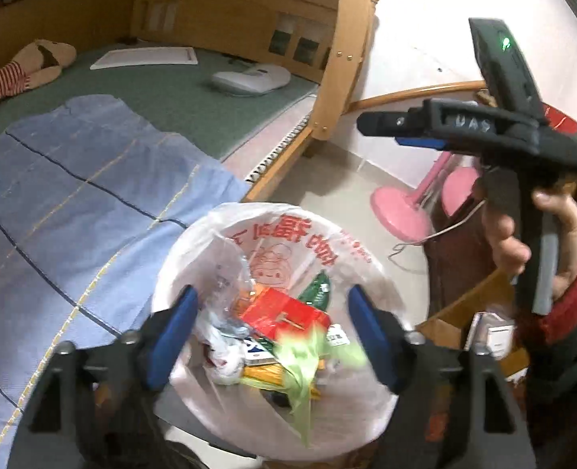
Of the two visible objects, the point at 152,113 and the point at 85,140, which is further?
the point at 152,113

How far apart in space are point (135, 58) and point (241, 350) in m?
1.24

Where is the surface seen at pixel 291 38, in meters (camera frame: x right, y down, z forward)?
(0.033, -0.941, 0.923)

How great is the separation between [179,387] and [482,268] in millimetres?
925

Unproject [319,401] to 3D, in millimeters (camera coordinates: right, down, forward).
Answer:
(47, 232, 287)

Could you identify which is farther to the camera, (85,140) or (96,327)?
(85,140)

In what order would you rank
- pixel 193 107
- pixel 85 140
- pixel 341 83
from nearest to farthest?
pixel 85 140 → pixel 193 107 → pixel 341 83

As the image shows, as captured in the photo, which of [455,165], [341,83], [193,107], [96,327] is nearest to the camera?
[96,327]

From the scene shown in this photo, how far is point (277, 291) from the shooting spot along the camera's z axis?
0.959ft

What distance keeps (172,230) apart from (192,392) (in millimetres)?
217

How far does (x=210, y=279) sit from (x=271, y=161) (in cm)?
35.0

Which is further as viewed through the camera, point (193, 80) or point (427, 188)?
point (427, 188)

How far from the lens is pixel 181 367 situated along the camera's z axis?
0.14 meters

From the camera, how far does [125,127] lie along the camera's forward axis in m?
0.40

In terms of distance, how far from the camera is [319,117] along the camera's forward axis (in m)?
0.72

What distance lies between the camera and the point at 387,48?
33.98 inches

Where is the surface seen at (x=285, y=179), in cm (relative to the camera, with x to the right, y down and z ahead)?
(-1.2, -24.3, 108.9)

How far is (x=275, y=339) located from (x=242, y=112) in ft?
1.89

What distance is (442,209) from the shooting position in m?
1.17

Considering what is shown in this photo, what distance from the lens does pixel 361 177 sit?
134.8 cm

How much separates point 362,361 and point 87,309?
348 millimetres

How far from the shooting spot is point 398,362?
0.241ft

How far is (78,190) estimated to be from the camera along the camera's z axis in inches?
10.98
